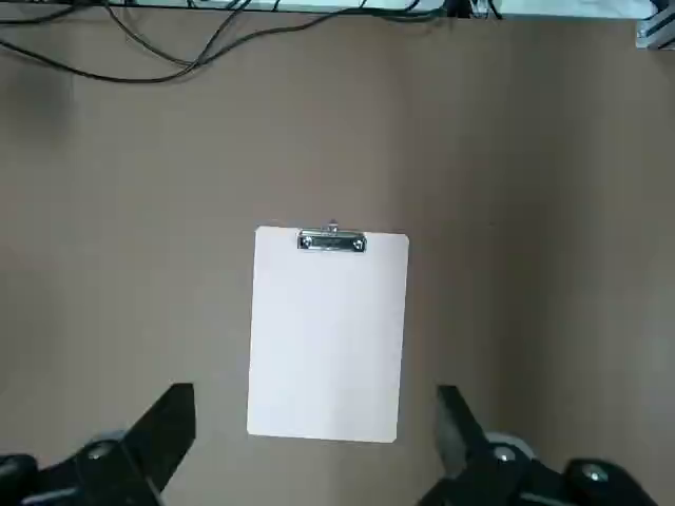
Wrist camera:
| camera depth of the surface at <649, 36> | 57.7 cm. |
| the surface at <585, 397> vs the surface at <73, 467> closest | The surface at <73, 467>. |
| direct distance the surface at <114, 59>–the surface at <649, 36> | 76.8 cm. |
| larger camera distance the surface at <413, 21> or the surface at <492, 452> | The surface at <413, 21>. |
